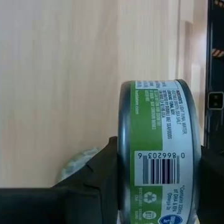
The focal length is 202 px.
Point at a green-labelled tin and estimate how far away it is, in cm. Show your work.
Location: (159, 152)
Opposite edges: (118, 151), (200, 151)
Size in the image = 200 - 118 = 82 px
Physical size ≈ 3.3 cm
Depth = focal length * physical size / size in the image = 202 * 3.3 / 82 = 8.1 cm
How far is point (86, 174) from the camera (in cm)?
6.6
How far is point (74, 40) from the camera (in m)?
0.20
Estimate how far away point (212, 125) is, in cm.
54.8
